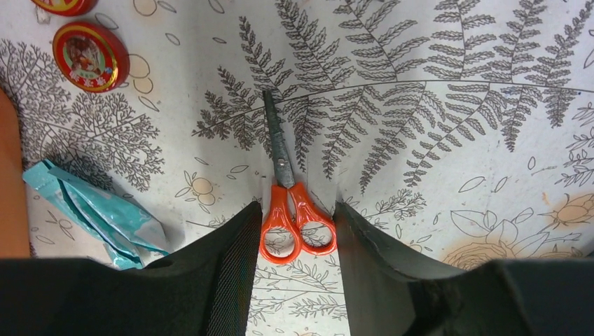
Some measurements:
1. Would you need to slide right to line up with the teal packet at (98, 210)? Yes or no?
No.
